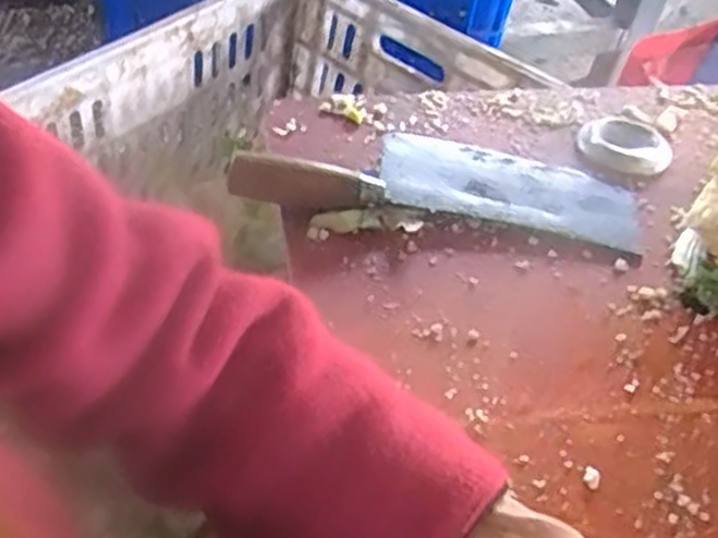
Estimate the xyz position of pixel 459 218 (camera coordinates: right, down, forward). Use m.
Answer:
(0.061, -0.032, 0.520)

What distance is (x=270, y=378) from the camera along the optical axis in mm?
288

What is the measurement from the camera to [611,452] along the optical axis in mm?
413

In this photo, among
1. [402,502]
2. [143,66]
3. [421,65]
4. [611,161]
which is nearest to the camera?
[402,502]

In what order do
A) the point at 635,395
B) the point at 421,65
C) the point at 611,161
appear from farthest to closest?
the point at 421,65 > the point at 611,161 > the point at 635,395

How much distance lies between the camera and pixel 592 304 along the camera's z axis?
484 millimetres

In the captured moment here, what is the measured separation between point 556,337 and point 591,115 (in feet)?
0.762

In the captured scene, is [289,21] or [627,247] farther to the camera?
[289,21]

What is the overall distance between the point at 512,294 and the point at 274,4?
1.665ft

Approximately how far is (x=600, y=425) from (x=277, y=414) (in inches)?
8.11

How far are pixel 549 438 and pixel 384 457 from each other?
161mm

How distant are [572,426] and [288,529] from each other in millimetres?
187

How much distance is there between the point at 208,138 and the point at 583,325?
530mm

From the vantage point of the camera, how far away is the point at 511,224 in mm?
522

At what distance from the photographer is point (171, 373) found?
0.912 feet

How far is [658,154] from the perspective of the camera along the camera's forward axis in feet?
1.923

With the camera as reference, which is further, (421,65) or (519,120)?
(421,65)

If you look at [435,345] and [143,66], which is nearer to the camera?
[435,345]

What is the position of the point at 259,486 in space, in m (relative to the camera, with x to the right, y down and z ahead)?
(-0.037, 0.080, 0.287)

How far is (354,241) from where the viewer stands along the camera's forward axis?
0.497 meters

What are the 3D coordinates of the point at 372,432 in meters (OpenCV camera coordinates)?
(0.004, 0.057, 0.279)

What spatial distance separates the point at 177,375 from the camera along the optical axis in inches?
10.94

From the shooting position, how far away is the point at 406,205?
0.517 meters
